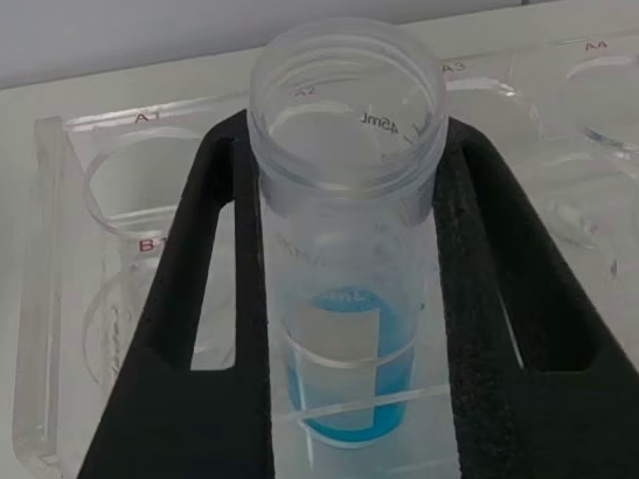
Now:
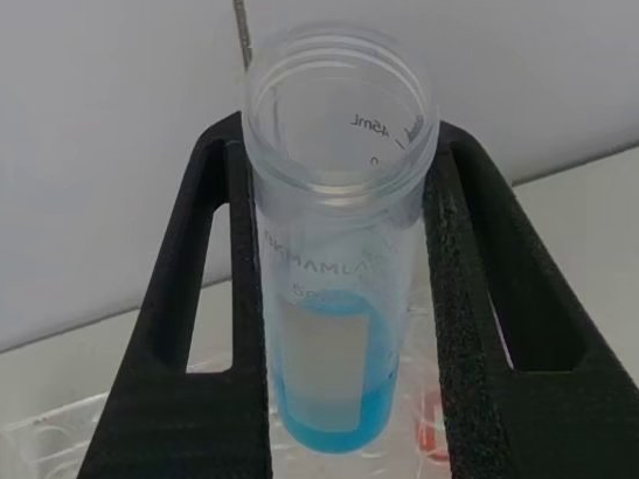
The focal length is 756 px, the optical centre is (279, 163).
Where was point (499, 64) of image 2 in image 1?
out of view
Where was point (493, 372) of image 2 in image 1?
on the gripper
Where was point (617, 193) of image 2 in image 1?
out of view
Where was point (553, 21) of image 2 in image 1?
out of view
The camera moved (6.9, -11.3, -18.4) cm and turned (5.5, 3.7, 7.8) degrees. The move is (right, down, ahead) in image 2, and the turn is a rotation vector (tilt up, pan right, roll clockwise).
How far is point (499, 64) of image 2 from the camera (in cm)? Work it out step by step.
In image 1: out of view, so can't triangulate
Depth: about 45.5 cm
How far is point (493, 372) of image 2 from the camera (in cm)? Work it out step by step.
In image 1: it moves with the camera, so can't triangulate
Depth: about 7.8 cm
